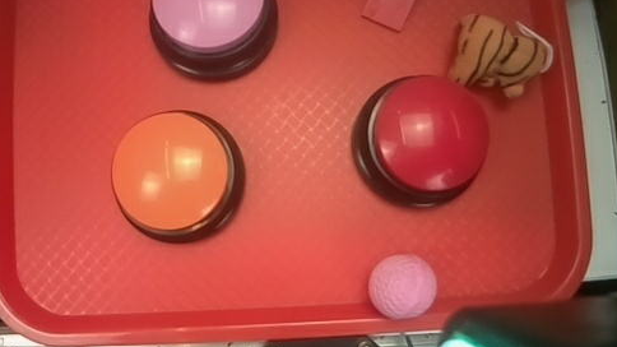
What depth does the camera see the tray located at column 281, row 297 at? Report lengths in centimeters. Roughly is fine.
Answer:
Looks like 29 cm.
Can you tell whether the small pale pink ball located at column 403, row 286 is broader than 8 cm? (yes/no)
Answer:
No
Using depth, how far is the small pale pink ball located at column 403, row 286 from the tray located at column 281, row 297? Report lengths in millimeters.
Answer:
Around 82 mm, point to point.
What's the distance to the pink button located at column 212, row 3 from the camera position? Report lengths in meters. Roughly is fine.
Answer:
Roughly 0.26 m.
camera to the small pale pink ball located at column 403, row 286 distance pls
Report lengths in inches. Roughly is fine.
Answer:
I'd estimate 10 in.
